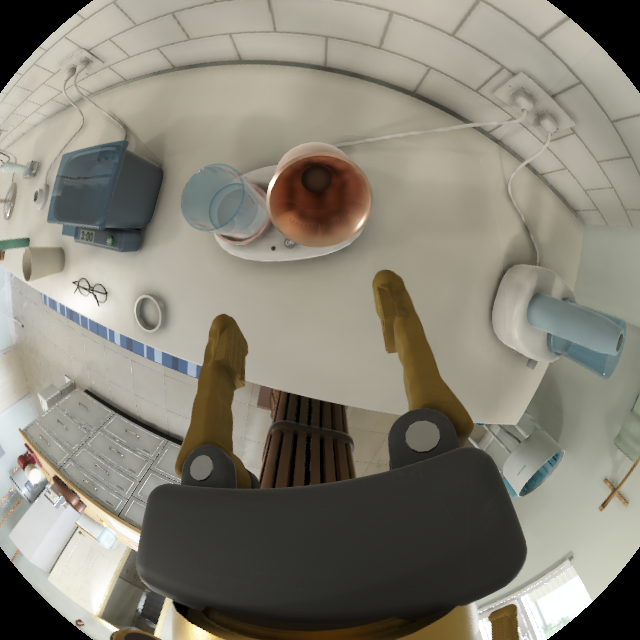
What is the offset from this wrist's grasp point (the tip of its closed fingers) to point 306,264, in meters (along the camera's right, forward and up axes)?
(-0.010, 0.179, 0.072)

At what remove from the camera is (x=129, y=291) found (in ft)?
1.043

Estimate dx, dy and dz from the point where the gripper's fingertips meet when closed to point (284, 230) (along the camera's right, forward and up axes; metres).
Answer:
(-0.008, -0.030, 0.039)

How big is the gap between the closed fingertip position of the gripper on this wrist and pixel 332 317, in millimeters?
200

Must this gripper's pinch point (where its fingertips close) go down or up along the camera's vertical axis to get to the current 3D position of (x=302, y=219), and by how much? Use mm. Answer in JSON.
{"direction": "up", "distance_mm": 49}

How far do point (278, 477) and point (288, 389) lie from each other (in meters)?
0.247

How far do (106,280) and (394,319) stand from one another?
1.600 ft

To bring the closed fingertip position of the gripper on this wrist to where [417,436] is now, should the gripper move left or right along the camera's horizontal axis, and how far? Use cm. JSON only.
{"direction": "right", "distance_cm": 3.3}

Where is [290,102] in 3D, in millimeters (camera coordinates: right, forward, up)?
(-44, 246, 326)

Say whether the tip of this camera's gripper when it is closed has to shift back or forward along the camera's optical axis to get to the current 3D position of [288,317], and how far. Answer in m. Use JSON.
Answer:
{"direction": "forward", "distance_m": 0.198}

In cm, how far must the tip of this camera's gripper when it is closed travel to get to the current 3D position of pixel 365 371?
24.9

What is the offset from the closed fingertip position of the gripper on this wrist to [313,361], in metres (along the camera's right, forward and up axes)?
(-0.001, 0.216, -0.066)

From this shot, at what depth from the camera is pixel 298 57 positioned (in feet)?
0.672

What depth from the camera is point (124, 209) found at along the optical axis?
21.8cm

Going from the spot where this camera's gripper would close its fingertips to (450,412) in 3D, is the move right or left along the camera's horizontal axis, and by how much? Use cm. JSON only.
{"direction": "right", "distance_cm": 4.5}

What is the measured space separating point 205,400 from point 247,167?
1.045 ft

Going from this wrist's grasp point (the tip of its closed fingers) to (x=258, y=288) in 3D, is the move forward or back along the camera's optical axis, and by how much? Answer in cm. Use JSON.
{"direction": "forward", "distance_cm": 18.6}

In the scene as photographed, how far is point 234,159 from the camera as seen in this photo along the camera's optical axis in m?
0.271

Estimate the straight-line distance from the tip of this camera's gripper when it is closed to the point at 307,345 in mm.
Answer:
213

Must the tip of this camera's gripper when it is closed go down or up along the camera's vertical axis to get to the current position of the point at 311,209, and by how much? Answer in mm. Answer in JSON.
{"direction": "up", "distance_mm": 58}
